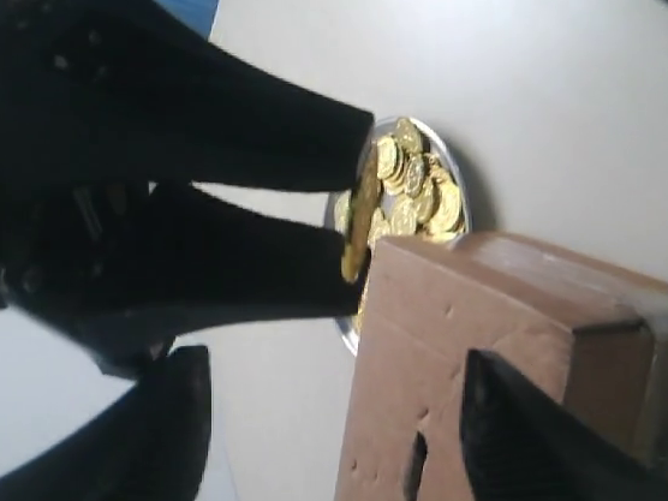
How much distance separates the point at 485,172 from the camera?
404mm

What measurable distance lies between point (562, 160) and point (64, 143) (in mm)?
291

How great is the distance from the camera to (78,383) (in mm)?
824

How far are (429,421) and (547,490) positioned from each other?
0.698 ft

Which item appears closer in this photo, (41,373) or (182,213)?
(182,213)

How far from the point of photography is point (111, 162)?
141 mm

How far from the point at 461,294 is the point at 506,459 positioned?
176 millimetres

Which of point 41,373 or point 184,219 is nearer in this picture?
point 184,219

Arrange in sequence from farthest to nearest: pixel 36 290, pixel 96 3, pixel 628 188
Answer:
1. pixel 628 188
2. pixel 36 290
3. pixel 96 3

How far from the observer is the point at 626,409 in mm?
235

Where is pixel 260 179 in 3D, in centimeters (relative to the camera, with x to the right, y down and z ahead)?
(-1.8, -1.8, 14.6)

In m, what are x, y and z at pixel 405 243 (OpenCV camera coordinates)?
(0.039, -0.004, 0.320)

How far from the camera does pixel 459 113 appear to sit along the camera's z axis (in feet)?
1.401

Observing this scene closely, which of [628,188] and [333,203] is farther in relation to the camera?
[333,203]

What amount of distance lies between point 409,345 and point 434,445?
4.8 centimetres

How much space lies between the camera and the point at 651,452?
247 mm

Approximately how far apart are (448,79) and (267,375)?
421mm

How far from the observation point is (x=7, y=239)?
0.154m

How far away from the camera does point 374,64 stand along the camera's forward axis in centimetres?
52.5

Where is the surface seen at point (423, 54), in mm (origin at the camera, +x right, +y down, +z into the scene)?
(71, -155, 465)

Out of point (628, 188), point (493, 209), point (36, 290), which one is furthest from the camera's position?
point (493, 209)

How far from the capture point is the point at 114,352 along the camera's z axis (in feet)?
0.581

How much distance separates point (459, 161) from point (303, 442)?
353 mm
